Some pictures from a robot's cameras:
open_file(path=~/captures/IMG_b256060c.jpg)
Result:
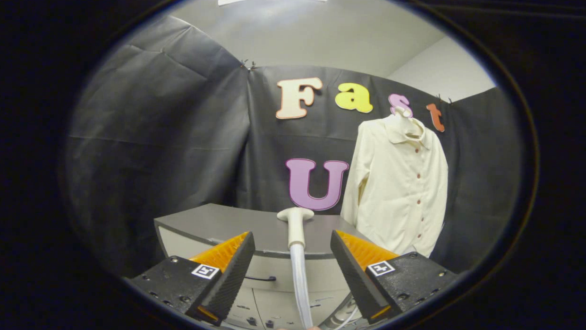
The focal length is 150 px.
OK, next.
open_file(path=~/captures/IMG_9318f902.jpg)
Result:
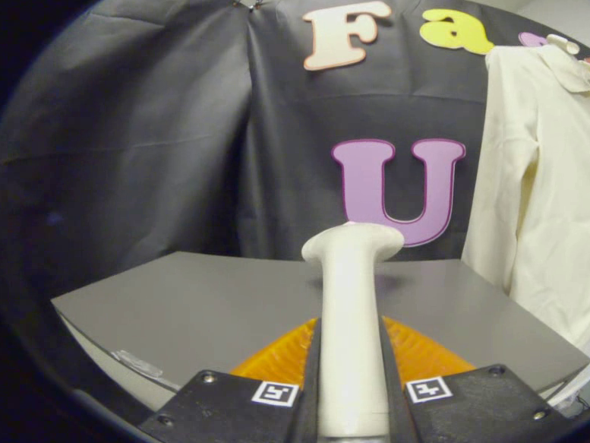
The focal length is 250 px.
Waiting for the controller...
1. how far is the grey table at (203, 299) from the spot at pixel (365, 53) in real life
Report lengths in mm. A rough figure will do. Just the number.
688
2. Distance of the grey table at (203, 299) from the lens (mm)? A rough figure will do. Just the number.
254
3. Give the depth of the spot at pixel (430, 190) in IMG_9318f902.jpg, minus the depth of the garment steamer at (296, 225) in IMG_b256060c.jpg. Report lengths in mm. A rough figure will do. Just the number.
206
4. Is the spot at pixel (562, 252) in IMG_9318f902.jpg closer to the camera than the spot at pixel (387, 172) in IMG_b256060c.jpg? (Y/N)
Y
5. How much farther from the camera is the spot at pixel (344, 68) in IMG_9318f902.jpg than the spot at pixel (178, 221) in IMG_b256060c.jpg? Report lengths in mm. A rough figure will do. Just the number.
231
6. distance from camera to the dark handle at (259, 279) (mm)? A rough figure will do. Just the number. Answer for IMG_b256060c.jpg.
228
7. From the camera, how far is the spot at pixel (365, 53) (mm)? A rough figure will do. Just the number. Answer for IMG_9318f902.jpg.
484
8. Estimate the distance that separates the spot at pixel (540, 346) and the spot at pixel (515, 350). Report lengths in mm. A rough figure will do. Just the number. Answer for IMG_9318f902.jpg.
23
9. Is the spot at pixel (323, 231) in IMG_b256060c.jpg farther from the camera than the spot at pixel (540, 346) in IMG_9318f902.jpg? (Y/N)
Y
